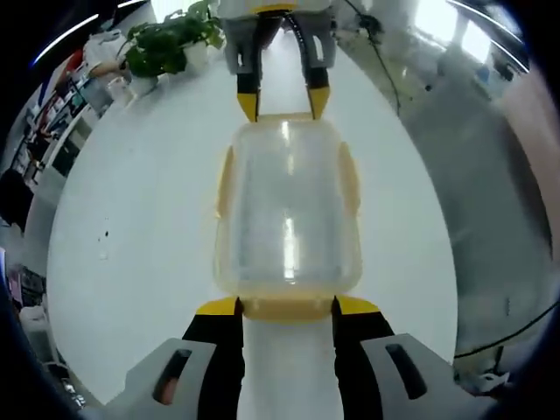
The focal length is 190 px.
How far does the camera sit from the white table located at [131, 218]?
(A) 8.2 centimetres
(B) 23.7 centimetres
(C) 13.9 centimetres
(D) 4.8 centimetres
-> B
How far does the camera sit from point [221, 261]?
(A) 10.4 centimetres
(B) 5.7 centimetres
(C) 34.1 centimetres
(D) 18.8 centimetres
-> D
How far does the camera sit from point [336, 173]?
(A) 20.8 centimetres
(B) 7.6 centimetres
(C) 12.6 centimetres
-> A
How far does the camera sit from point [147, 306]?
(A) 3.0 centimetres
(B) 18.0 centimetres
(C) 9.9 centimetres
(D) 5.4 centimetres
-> B
